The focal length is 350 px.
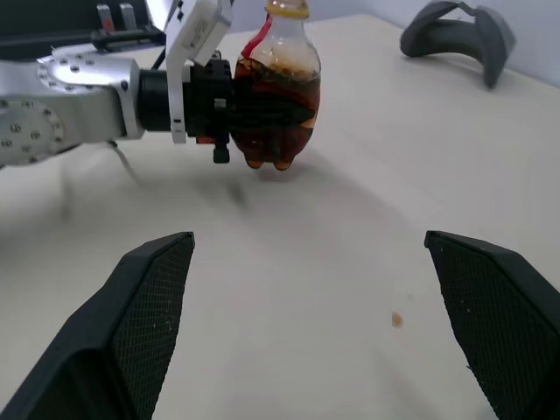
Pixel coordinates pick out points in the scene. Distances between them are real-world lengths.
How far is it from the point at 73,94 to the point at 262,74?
139mm

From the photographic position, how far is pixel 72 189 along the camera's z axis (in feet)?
1.067

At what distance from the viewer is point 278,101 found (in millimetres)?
278

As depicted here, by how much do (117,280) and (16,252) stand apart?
26.8cm

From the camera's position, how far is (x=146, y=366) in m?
0.068

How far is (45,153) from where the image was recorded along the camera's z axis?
0.850 ft

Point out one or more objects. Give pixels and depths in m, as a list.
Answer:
- bottle [278,80]: 0.268 m

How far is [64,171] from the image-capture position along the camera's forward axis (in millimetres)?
342

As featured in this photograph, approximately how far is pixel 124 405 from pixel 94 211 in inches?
11.10

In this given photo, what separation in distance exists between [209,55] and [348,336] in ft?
0.706

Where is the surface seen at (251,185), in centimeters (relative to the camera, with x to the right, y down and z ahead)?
(-2.4, -2.6, 33.2)

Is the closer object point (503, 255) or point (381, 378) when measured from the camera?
point (503, 255)

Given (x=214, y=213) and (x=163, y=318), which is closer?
(x=163, y=318)

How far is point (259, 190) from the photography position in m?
0.327

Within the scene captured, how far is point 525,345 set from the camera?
0.063m

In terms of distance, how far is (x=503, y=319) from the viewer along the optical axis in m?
0.069

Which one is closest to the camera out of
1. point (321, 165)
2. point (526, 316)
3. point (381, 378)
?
point (526, 316)

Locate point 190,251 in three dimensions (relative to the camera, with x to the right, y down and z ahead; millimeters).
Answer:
(-25, 12, 101)
